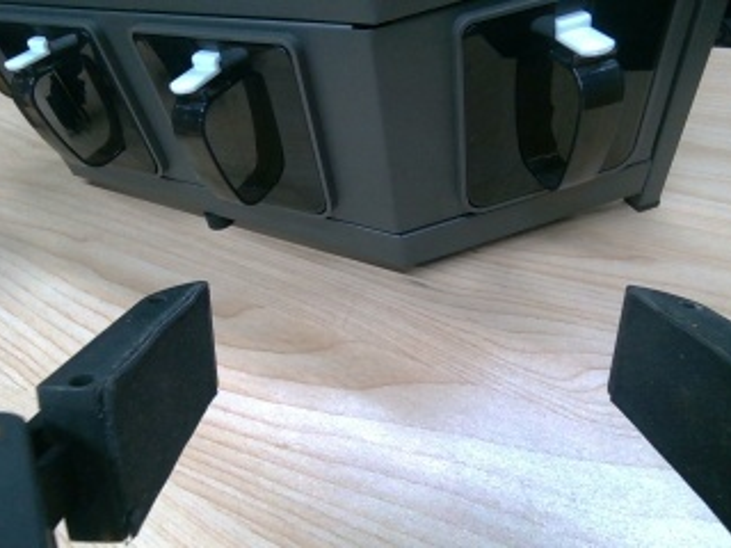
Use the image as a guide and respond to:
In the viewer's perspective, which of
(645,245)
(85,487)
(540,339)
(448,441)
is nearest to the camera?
(85,487)

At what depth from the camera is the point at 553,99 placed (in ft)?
0.614

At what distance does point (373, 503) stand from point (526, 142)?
14.9 centimetres

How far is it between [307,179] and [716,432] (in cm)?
17.5

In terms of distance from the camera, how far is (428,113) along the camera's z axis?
18.2cm

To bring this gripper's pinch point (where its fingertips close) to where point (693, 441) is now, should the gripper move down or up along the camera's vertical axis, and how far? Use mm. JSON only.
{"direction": "down", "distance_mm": 19}

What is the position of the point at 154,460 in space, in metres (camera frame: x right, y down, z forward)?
(-0.032, 0.028, 0.074)

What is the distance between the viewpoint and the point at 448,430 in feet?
0.613

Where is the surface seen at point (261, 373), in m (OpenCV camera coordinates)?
(-0.045, 0.043, 0.217)

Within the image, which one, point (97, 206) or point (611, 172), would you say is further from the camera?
point (97, 206)

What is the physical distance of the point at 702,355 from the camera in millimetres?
72

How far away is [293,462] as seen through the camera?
187 mm

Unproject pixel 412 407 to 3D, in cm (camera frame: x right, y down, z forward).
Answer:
(1.8, 5.3, 19.5)

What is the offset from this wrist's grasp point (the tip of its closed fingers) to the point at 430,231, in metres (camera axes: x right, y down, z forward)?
(0.020, -0.025, 0.111)

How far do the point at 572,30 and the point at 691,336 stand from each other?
0.130m

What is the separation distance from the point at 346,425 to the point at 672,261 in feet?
0.547

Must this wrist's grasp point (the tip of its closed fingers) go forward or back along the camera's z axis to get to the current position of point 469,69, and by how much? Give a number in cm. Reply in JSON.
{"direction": "forward", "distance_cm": 5.7}

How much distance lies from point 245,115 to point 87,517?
17.0cm

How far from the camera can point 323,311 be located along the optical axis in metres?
0.236

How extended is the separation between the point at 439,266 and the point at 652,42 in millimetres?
126

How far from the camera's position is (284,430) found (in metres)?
0.196

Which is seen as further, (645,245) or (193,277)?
(193,277)

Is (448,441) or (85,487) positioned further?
(448,441)

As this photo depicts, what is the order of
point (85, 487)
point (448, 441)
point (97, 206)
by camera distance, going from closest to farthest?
point (85, 487), point (448, 441), point (97, 206)

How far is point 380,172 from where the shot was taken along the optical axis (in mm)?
197

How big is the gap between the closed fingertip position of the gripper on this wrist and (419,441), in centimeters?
9.3

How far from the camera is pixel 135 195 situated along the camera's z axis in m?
0.320
